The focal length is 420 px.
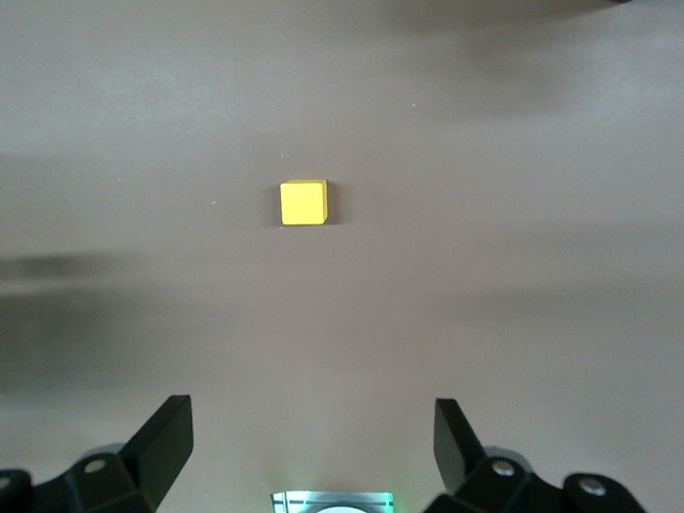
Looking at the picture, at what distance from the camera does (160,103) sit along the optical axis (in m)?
0.516

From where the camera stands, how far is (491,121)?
0.496 m

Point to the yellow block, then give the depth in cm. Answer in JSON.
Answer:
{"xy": [302, 202], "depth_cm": 49.0}

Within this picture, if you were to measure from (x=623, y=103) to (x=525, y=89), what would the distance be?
0.116 meters

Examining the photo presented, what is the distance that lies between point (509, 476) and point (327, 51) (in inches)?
19.36

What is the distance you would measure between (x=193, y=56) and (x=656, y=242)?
24.48 inches

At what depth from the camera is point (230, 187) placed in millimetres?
539

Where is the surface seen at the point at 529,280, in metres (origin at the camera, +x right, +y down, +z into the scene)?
(0.244, 0.030, 0.545)

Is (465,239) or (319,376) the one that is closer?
(465,239)

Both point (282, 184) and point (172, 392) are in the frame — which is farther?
point (172, 392)

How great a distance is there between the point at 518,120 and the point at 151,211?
484 mm

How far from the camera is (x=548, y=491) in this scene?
4.06 inches

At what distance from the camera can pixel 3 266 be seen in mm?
591

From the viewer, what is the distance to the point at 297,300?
575mm

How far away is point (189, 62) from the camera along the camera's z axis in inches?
19.71

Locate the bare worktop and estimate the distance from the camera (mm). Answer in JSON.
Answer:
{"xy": [512, 160], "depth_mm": 506}

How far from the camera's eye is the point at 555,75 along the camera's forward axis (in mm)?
478

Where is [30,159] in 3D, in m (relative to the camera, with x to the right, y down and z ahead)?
(-0.419, -0.131, 0.546)

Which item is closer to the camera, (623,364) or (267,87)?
(267,87)
